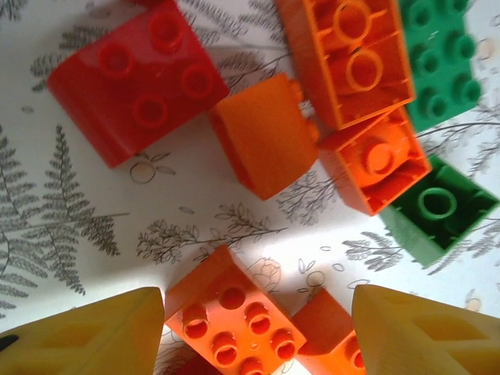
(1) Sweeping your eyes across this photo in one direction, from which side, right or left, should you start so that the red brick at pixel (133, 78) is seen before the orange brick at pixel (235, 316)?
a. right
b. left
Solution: b
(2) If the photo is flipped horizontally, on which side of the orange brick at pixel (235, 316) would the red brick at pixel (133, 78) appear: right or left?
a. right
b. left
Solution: a
